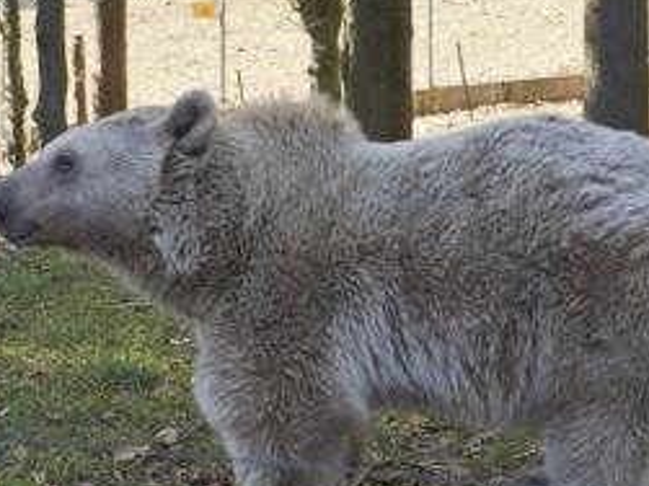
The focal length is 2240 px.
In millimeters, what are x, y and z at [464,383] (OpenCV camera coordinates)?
(492, 496, 7884)

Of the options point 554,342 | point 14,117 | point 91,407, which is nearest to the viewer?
point 554,342

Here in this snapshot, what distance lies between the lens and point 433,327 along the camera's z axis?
785 centimetres

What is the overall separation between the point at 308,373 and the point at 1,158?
54.0 feet

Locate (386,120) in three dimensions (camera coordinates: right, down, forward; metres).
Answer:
(0.45, -0.89, 16.25)

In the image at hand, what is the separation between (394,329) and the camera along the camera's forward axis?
7.90 metres

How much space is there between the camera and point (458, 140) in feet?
26.4

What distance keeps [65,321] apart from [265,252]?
10.4ft

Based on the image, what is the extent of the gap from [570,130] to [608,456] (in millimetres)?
1160

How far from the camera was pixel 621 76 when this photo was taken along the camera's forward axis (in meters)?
16.0

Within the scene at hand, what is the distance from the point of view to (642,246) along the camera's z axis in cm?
753

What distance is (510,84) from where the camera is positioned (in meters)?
29.1

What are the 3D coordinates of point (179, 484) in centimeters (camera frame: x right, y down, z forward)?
(-55, 93, 861)

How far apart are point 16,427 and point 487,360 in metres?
2.48

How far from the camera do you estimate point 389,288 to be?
7.90 meters

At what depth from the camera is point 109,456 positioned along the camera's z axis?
8.89m

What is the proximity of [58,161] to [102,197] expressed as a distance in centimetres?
22

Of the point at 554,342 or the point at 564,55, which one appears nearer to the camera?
the point at 554,342

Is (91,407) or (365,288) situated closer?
(365,288)

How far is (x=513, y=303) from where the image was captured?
772cm

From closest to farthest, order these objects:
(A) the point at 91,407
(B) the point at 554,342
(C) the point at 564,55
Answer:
(B) the point at 554,342 < (A) the point at 91,407 < (C) the point at 564,55

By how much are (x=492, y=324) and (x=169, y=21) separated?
28.3 meters

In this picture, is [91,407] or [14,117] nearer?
[91,407]
